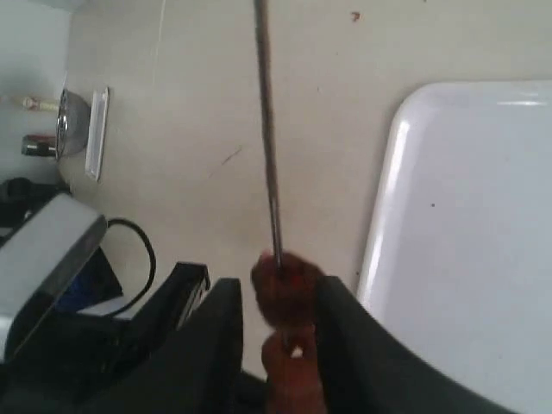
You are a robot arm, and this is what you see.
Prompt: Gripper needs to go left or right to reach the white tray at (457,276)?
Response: Pretty sure it's right.

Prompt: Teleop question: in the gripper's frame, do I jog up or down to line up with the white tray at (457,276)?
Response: Go down.

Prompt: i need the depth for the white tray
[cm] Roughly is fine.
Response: Estimated at 26 cm.

